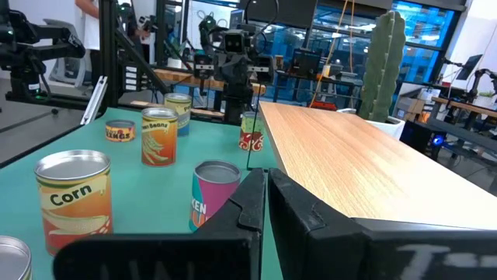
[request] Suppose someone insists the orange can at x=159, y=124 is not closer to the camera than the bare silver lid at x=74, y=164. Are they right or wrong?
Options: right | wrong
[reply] right
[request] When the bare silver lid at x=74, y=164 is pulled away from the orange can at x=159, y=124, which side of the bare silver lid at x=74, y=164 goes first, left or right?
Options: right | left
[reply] left
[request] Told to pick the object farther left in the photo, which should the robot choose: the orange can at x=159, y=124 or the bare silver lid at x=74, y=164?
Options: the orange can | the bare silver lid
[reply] the bare silver lid
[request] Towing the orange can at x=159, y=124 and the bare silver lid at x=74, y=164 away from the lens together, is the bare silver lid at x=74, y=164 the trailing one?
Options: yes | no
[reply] yes
